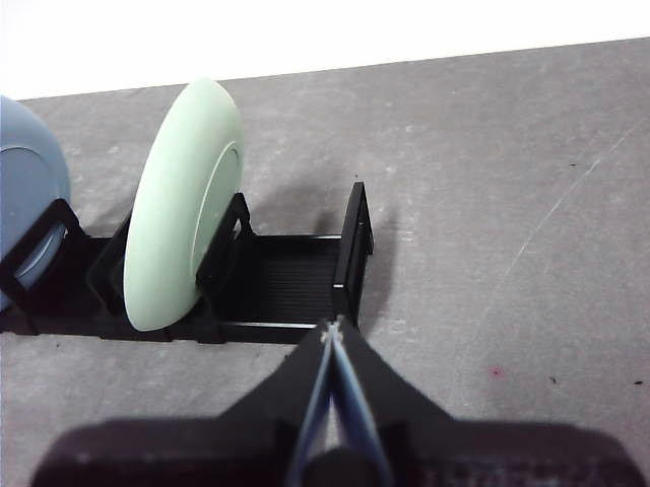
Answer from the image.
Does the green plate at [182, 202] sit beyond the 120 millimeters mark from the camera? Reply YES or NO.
YES

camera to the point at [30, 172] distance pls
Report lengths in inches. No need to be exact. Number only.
16

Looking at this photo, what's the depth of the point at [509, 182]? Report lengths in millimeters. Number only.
471

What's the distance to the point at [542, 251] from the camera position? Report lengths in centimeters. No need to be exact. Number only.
40

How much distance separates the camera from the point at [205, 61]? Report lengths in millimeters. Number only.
771

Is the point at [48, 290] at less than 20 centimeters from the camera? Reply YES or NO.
NO

